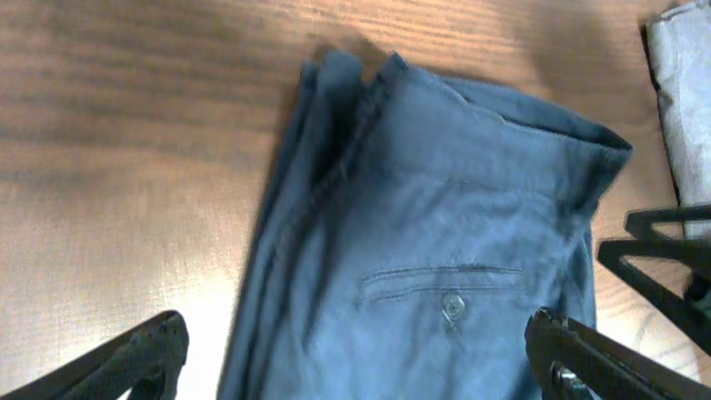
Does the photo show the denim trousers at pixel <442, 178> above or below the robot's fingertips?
above
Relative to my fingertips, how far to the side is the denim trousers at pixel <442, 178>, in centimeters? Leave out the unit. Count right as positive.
5.2
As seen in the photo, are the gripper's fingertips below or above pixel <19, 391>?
above
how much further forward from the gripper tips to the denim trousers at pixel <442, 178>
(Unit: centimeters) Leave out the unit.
13.3
